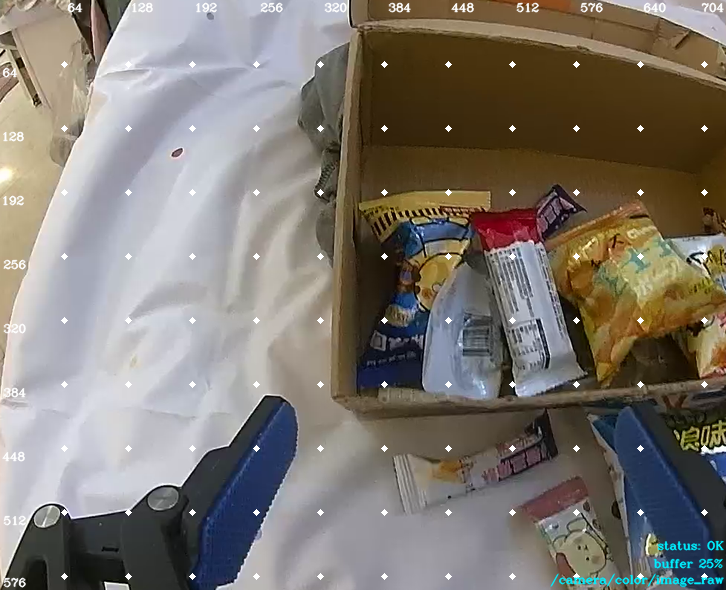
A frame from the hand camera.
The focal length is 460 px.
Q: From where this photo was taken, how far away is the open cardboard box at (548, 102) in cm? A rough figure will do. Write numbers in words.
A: Twenty-five centimetres
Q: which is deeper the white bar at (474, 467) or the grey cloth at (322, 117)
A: The grey cloth
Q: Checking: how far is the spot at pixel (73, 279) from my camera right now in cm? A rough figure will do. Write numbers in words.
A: Twenty-eight centimetres
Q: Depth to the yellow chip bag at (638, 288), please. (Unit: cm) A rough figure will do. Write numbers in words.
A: Nineteen centimetres
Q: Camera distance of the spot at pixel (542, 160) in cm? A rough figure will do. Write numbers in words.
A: Thirty centimetres
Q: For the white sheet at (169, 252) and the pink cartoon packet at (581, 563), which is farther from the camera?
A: The white sheet
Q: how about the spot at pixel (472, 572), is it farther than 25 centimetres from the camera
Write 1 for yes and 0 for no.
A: 0
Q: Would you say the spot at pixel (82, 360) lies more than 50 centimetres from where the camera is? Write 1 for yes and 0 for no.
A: 0
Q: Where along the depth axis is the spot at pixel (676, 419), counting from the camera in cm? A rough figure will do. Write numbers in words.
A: Nineteen centimetres
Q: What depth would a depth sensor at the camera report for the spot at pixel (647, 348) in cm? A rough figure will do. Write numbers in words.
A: Twenty-three centimetres
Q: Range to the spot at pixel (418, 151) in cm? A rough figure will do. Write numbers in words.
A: Thirty centimetres
